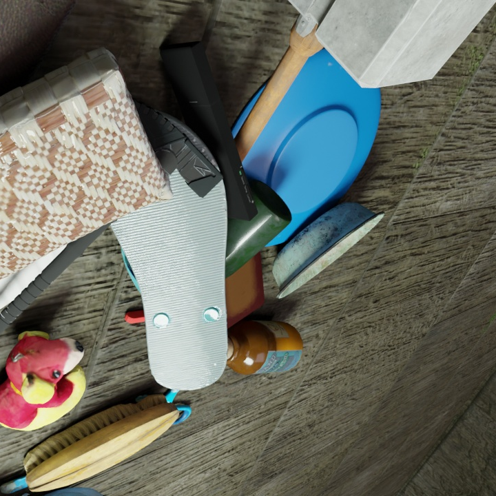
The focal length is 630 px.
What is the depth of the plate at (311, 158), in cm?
64.8
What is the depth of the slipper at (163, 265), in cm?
54.3
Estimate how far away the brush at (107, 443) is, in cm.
72.3
